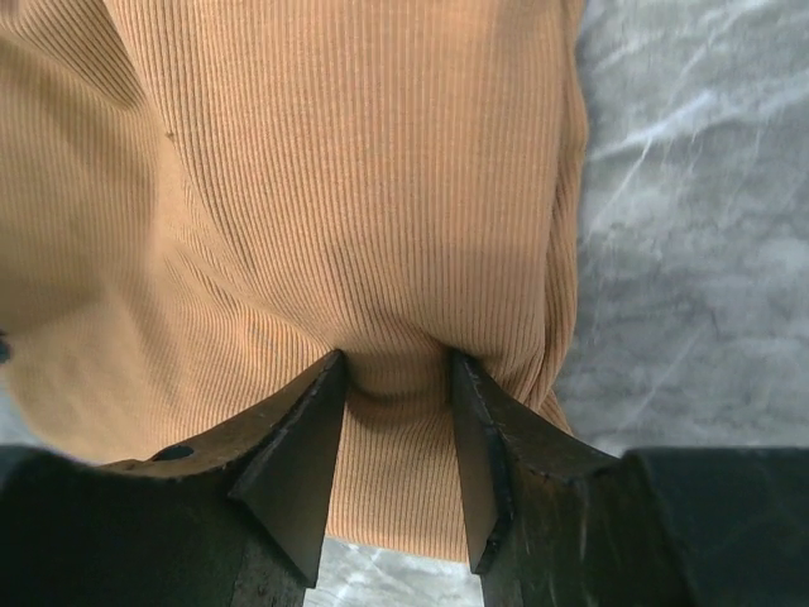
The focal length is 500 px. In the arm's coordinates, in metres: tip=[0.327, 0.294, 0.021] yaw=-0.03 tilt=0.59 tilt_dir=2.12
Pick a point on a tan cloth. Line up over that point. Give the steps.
Tan cloth: at (250, 186)
Spot straight below the gripper: (396, 362)
Gap right in the image ~ -0.030 m
Gap up in the image ~ 0.053 m
Image right, in the arm's axes = (cos(yaw), sin(yaw)) = (cos(-0.03), sin(-0.03)) = (1.000, -0.030)
Image up, in the arm's axes = (-sin(yaw), cos(yaw)) = (0.030, 1.000)
Move = gap right * image right + gap up * image up = -0.030 * (1.000, -0.030) + 0.053 * (0.030, 1.000) = (-0.028, 0.054) m
Target = tip + move = (0.327, 0.294) + (-0.028, 0.054) = (0.299, 0.348) m
Length of the move = sqrt((-0.028)**2 + 0.054**2) = 0.061 m
Lined up to begin with (within 0.02 m)? 0.061 >= 0.02, so no
